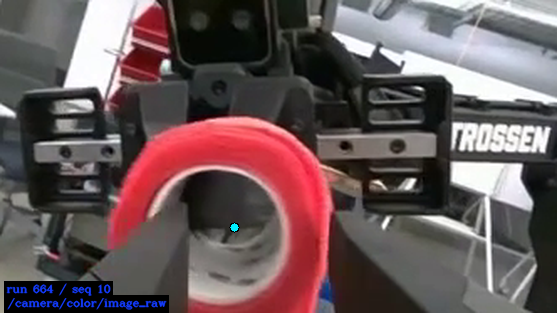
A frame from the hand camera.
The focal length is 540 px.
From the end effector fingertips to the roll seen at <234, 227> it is 1.4 cm.
